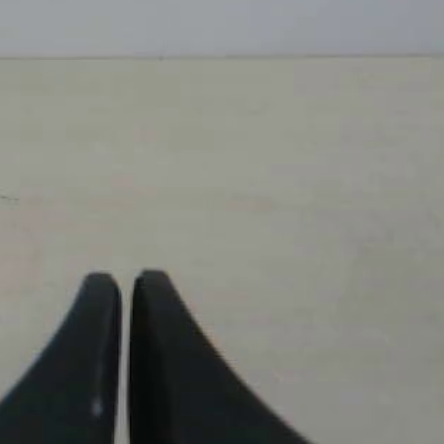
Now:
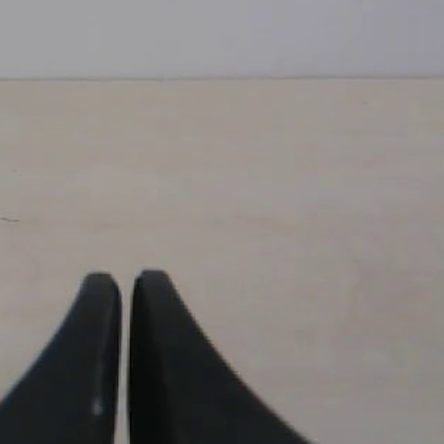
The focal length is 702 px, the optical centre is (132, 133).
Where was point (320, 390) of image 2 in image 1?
[319, 366]
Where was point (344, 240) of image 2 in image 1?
[344, 218]
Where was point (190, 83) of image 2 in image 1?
[190, 62]
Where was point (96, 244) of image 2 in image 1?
[95, 223]
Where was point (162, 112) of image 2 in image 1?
[162, 90]
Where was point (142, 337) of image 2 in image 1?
on the gripper
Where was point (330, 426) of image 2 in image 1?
[329, 402]
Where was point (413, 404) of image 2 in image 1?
[412, 381]
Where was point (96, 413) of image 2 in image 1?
on the gripper
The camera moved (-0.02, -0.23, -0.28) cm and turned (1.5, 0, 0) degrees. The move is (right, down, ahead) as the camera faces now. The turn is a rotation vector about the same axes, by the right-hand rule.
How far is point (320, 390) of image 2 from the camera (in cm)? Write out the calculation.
Same point in image 1: (319, 366)
Lens distortion: small
With the camera's turn undone = (319, 366) rotated by (-1.5, 0, 0) degrees = (321, 387)
Parallax in y = 387 − 390 = -3 px, too small to triangulate
Depth by eye ≈ 36.0 cm
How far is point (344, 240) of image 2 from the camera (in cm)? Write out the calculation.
Same point in image 1: (344, 218)
Lens distortion: small
With the camera's turn undone = (344, 218) rotated by (-1.5, 0, 0) degrees = (345, 237)
Parallax in y = 237 − 240 = -3 px, too small to triangulate
Depth by eye ≈ 47.1 cm
